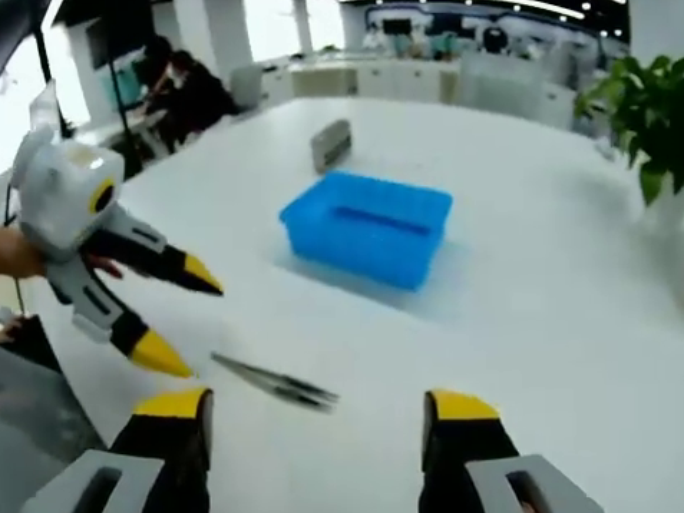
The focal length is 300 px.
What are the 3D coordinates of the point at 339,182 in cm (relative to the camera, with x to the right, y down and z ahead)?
(-0.3, -9.9, 40.1)

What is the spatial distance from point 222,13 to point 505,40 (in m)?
3.989

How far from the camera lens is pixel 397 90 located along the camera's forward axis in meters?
2.303

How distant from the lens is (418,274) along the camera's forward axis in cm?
28.5

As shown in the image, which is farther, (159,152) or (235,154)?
(159,152)

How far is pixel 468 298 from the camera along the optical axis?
11.32 inches

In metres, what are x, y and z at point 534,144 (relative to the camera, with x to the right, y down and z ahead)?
(0.495, -0.275, 0.623)

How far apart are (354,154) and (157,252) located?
1.518ft

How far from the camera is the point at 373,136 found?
0.673 meters

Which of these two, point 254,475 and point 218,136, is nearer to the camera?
point 254,475

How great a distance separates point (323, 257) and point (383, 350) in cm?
13.0

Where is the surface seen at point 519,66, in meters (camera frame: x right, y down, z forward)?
(0.875, -0.881, 1.057)

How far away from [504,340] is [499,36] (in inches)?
197.49

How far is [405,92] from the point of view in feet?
7.494

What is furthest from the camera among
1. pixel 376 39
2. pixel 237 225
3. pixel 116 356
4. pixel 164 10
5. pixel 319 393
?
pixel 376 39

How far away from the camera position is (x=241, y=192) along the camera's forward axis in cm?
50.3

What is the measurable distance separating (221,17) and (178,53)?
185.6cm

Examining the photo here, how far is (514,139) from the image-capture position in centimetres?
64.1

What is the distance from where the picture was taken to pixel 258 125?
0.868 metres

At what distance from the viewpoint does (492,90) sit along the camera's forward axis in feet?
3.904

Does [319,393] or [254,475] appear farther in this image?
[319,393]

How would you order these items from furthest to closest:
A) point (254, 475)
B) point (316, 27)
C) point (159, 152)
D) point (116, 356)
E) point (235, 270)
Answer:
point (316, 27)
point (159, 152)
point (235, 270)
point (116, 356)
point (254, 475)

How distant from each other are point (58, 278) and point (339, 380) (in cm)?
22.5
